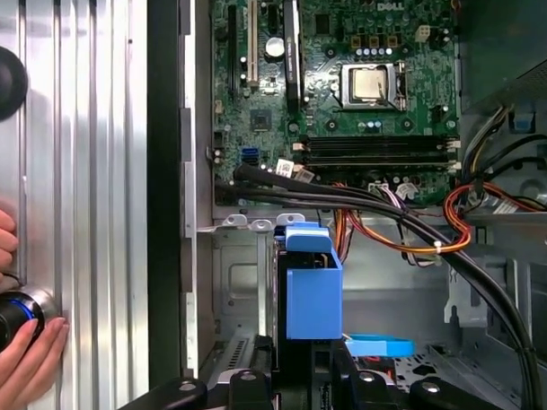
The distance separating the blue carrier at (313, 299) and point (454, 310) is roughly 9.4 in.
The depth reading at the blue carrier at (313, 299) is 4.9 in.
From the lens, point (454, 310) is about 11.9 in away.
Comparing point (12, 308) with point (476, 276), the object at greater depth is point (12, 308).
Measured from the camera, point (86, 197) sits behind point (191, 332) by 7.1 in.
